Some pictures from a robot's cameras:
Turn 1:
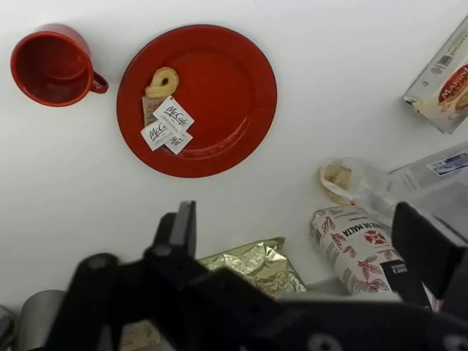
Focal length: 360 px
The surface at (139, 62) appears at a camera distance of 50 cm.
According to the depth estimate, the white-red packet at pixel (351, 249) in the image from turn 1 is 64 cm from the camera.
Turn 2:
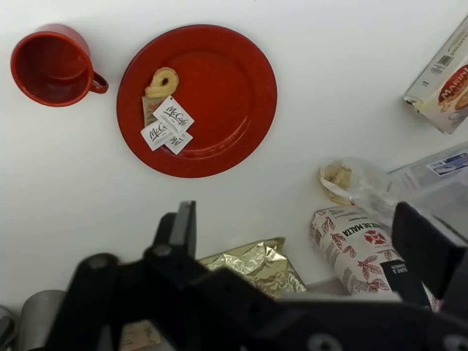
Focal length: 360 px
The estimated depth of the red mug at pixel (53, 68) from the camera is 48 cm.
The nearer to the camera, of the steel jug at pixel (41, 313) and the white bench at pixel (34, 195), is the white bench.
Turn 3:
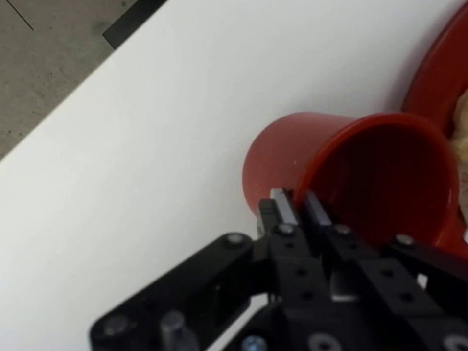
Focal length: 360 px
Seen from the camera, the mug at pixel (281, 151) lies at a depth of 19 cm.
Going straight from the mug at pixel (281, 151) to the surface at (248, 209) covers 9 cm.
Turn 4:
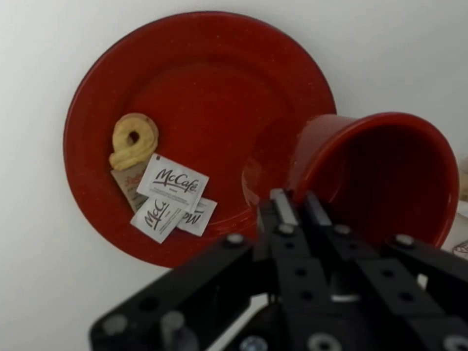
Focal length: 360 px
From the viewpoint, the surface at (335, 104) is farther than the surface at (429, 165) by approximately 17 cm.
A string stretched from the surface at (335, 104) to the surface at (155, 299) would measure 30 cm.
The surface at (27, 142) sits 32 cm from the camera.
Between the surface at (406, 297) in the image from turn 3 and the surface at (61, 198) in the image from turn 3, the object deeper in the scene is the surface at (61, 198) in the image from turn 3.
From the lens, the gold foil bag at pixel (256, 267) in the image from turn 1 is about 75 cm away.
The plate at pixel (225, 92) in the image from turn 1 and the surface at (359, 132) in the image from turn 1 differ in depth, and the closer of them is the plate at pixel (225, 92) in the image from turn 1.
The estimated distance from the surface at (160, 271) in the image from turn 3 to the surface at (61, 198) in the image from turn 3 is 10 cm.
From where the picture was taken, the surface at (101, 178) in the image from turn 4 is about 34 cm away.
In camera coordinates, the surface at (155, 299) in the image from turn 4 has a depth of 9 cm.
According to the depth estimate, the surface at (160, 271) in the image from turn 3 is 29 cm from the camera.
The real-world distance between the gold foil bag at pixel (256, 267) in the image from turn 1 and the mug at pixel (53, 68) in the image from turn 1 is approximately 52 cm.
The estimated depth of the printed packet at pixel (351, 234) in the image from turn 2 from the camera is 66 cm.
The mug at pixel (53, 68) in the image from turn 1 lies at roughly 48 cm from the camera.
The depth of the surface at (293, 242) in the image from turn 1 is 80 cm.
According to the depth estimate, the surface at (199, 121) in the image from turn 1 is 58 cm from the camera.
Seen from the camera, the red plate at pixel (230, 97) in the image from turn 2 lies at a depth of 57 cm.
